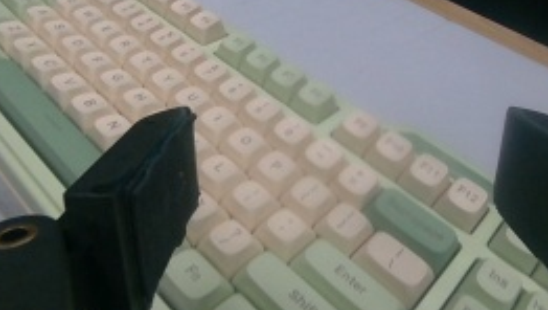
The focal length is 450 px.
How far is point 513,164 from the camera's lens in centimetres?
8.9

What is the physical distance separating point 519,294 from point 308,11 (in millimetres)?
278

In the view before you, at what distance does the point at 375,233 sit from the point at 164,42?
0.148 meters

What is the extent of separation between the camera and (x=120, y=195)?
0.067 m

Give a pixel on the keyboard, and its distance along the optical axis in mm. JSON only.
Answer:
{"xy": [183, 82], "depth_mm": 223}

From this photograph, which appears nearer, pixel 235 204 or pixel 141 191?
pixel 141 191

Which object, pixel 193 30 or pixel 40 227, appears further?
pixel 193 30

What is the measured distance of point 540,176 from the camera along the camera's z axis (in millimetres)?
81

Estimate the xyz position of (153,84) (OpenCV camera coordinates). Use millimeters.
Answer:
(-58, -34, 221)

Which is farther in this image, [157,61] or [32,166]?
[157,61]

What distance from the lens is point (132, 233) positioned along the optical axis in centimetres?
6.9

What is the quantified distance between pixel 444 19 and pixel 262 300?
0.343 m

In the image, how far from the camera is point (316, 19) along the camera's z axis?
0.362 metres

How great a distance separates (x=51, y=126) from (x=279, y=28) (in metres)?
0.198

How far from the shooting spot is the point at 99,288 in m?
0.071

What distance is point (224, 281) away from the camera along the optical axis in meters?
0.156

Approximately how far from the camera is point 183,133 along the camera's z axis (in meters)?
0.089

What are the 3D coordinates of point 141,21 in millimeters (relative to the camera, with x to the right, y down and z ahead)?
(-74, -74, 252)
